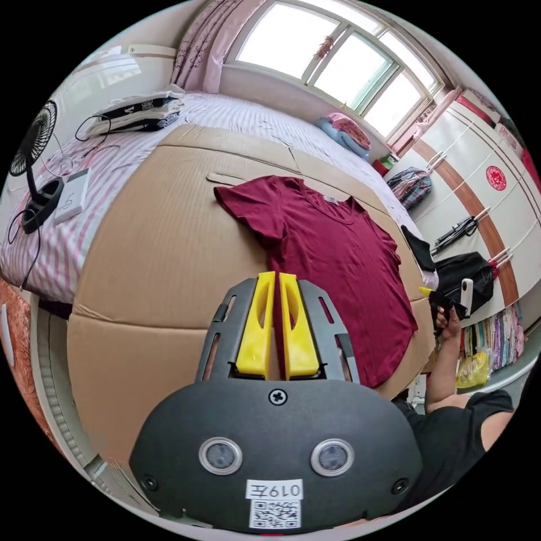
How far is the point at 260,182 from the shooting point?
0.423 metres

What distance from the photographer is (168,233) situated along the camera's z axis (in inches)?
10.37

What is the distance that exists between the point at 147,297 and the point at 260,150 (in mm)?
670

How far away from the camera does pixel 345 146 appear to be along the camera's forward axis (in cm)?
153.1

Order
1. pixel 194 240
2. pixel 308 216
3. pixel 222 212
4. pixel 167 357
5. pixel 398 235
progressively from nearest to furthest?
pixel 167 357
pixel 194 240
pixel 222 212
pixel 308 216
pixel 398 235

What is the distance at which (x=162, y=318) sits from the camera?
204 mm

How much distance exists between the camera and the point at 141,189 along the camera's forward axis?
10.77 inches

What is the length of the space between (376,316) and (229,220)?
459 mm

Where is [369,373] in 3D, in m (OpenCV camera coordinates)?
(0.242, 0.245, 0.306)

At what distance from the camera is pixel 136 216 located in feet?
0.809

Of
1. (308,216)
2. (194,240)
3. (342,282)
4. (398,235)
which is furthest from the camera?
(398,235)

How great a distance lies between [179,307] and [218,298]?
0.215 ft

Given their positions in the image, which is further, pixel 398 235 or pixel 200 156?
pixel 398 235

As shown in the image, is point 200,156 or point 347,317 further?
point 200,156

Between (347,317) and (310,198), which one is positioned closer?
(347,317)

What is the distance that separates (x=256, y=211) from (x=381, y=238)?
0.577m

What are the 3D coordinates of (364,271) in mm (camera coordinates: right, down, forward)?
(285, -11, 441)

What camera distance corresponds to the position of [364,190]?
0.854 m

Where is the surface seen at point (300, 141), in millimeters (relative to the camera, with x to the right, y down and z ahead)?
(209, -996, 928)

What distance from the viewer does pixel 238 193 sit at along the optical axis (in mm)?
359

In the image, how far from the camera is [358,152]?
160.0 centimetres

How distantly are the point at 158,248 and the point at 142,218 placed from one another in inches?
3.57

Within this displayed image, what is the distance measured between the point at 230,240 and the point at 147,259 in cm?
16.2
